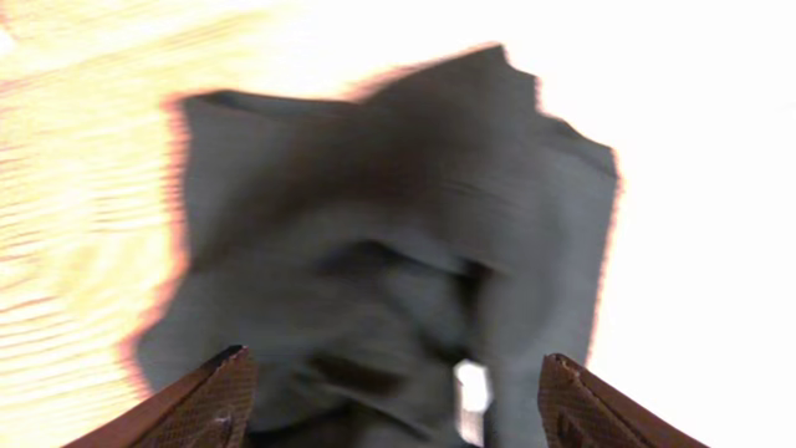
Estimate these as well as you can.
How far is the black garment at <399, 213> from me, looking through this camera, in m? 0.206
